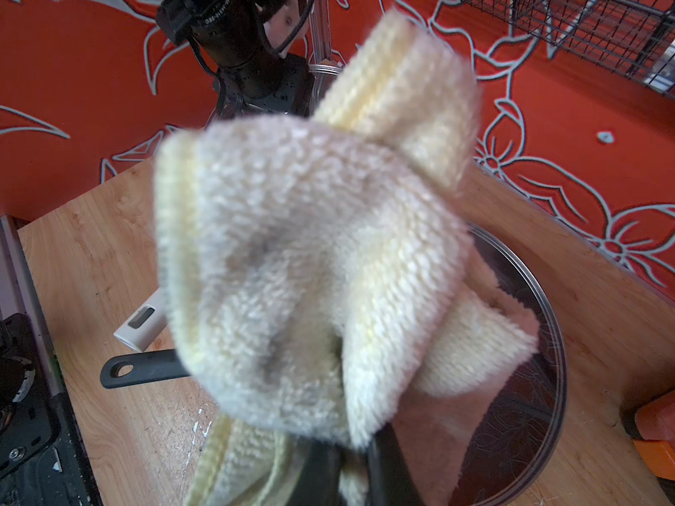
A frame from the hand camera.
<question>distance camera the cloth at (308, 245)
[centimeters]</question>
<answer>It's 6.2 cm away.</answer>
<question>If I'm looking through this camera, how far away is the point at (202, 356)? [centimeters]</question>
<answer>It's roughly 6.4 cm from the lens.</answer>
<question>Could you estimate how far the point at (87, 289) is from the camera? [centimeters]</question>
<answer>47.1 cm from the camera.</answer>
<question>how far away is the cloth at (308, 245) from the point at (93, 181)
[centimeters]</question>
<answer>About 74.4 cm.</answer>
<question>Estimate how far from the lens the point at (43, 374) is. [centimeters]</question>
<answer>The point at (43, 374) sits about 42.0 cm away.</answer>
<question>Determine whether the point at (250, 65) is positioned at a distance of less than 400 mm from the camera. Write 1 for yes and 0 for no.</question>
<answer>1</answer>
